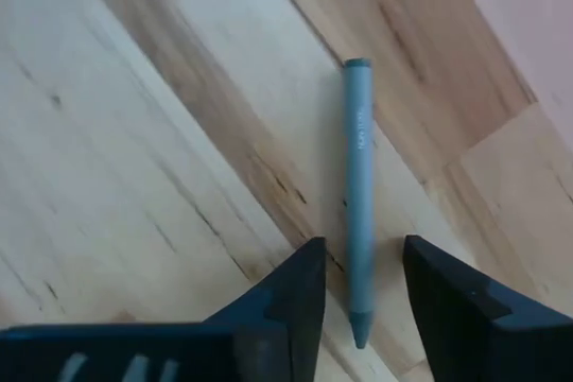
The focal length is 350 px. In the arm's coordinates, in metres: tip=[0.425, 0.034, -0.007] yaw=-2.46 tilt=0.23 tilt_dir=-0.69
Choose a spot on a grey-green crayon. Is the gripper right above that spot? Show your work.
Grey-green crayon: at (357, 181)
Where the gripper would land: (370, 251)
Error right in the image ≈ -0.005 m
Error up in the image ≈ 0.022 m
Image right, in the arm's axes = (cos(yaw), sin(yaw)) = (cos(-2.46), sin(-2.46)) = (-0.777, -0.630)
Image up, in the arm's axes = (-sin(yaw), cos(yaw)) = (0.630, -0.777)
Move = error right × image right + error up × image up = -0.005 × (-0.777, -0.630) + 0.022 × (0.630, -0.777) = (0.018, -0.014) m
Goal = tip + move = (0.425, 0.034) + (0.018, -0.014) = (0.443, 0.020) m
Length of the move = √(0.018² + (-0.014)²) = 0.023 m
Lined up (within 0.02 m)? 0.023 ≥ 0.02, so no
